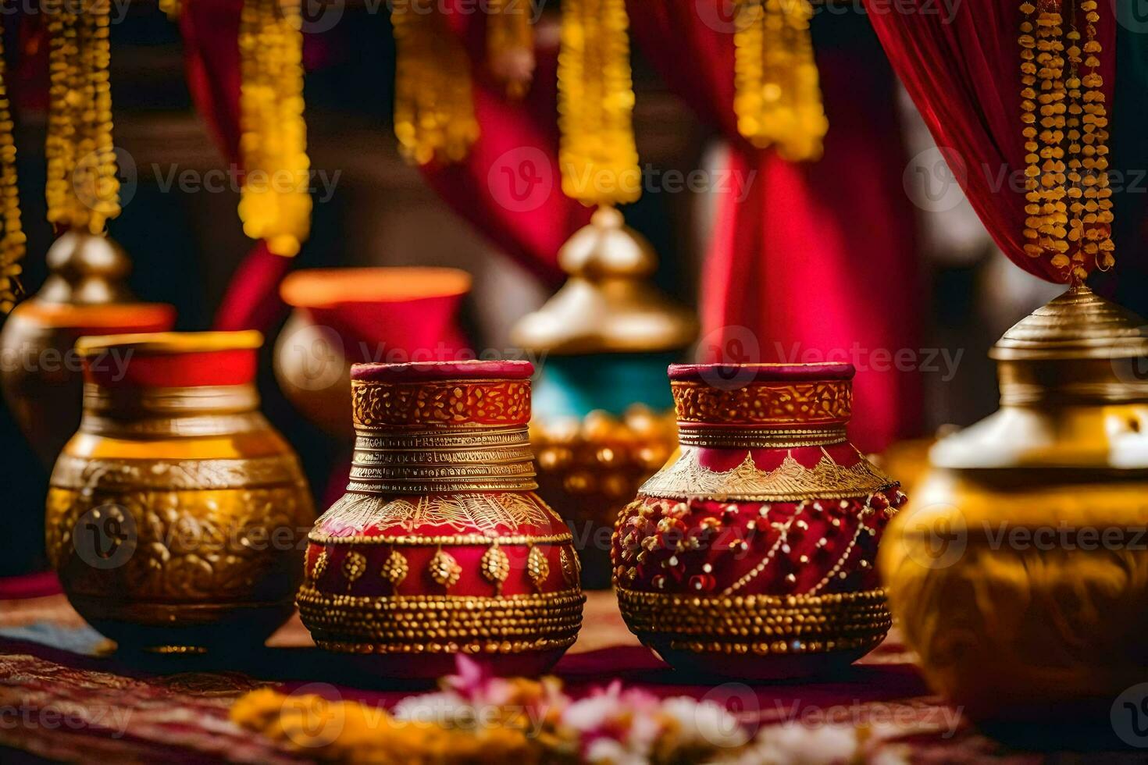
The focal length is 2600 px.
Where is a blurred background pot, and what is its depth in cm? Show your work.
Pixel: (603, 380)
Endpoints: (586, 586), (617, 211)
Span in the image = √((617 - 586)² + (586 - 211)²) = 376 px
Physical span ≈ 25.6 cm
Depth = focal length · physical span / span in the image = 2600 · 25.6 / 376 = 177.0 cm
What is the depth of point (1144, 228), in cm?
146.4
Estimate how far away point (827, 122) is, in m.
1.757
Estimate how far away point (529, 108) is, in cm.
190.0
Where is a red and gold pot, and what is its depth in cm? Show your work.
Pixel: (177, 496)
Endpoints: (158, 334), (193, 650)
Span in the image = √((193 - 158)² + (650 - 334)²) = 318 px
Physical span ≈ 18.1 cm
Depth = focal length · physical span / span in the image = 2600 · 18.1 / 318 = 148.0 cm
